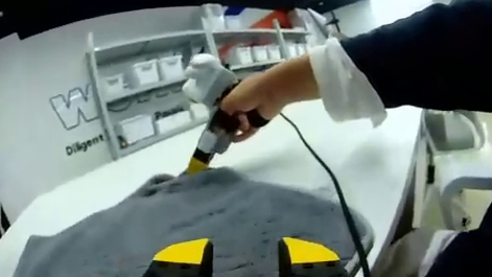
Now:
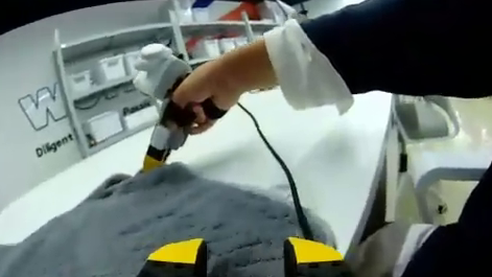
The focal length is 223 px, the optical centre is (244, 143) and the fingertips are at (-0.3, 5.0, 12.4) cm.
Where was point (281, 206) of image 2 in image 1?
[327, 204]
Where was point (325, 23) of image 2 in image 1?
[363, 42]
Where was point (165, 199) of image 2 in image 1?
[214, 198]
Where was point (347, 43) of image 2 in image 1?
[383, 63]
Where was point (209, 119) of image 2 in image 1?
[252, 127]
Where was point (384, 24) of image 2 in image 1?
[418, 42]
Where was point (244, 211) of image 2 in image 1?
[292, 209]
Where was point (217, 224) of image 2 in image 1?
[270, 219]
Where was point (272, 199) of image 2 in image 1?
[317, 198]
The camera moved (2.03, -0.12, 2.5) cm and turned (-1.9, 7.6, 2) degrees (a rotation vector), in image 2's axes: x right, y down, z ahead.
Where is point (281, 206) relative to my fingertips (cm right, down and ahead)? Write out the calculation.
Same point in image 1: (327, 204)
Lens distortion: too large to triangulate
Depth by eye ≈ 16.6 cm
Right of the camera ≈ 2.9 cm
Down from the camera ≈ 4.9 cm
Offset = (right, down, depth) - fingertips = (2.9, 4.9, 16.6) - (-0.3, 5.0, 12.4) = (3.2, -0.1, 4.2) cm
Between the fingers? no
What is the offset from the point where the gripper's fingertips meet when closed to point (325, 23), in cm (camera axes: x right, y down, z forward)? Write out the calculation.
Same point in image 1: (363, 42)
Lens distortion: too large to triangulate
Depth by eye ≈ 20.7 cm
Right of the camera ≈ 8.9 cm
Down from the camera ≈ -13.1 cm
Offset = (right, down, depth) - fingertips = (8.9, -13.1, 20.7) - (-0.3, 5.0, 12.4) = (9.2, -18.1, 8.3) cm
Between the fingers? no
